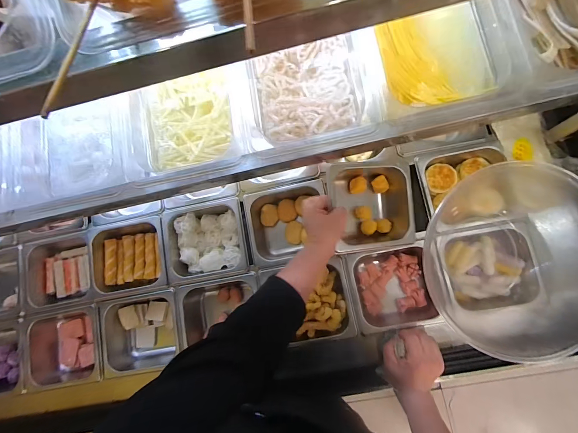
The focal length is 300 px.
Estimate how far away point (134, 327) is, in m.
0.63
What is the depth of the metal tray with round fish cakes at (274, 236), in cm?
64.7
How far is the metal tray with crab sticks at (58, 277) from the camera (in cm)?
70.6
